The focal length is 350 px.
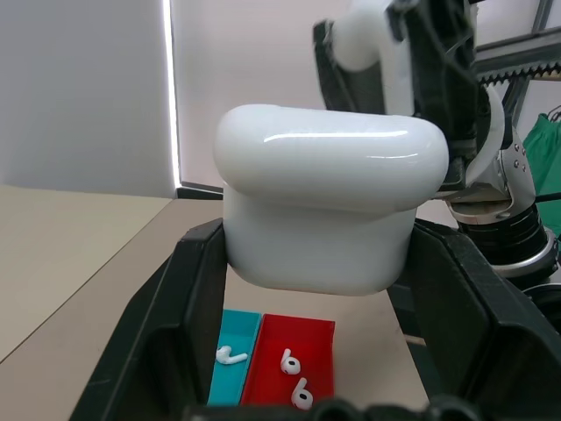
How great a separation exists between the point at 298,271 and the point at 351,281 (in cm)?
1.4

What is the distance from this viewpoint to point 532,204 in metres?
0.251

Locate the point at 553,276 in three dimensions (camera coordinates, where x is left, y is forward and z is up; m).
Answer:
(-0.218, 0.272, -0.052)

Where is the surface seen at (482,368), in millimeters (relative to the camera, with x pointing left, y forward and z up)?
(-37, 63, -29)

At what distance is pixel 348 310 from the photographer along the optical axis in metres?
0.391

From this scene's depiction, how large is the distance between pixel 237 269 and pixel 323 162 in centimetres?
4.1

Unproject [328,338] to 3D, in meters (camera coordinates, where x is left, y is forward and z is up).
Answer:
(-0.045, 0.333, -0.123)

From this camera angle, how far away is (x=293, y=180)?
2.88 inches

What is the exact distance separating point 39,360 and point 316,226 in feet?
1.145

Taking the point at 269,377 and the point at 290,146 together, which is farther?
the point at 269,377

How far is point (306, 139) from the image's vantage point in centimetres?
7.2

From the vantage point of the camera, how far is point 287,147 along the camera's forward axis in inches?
2.81

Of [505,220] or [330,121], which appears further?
[505,220]

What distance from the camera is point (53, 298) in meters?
0.393

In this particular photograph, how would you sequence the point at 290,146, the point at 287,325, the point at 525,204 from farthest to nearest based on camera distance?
the point at 287,325 → the point at 525,204 → the point at 290,146

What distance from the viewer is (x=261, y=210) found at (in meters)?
0.085

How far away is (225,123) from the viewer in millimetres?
76

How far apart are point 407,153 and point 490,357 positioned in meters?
0.041

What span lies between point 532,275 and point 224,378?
26.5cm

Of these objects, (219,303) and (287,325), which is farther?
(287,325)

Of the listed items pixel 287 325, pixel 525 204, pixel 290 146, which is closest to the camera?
pixel 290 146

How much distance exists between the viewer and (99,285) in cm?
42.1

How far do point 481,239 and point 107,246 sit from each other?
48.6 cm
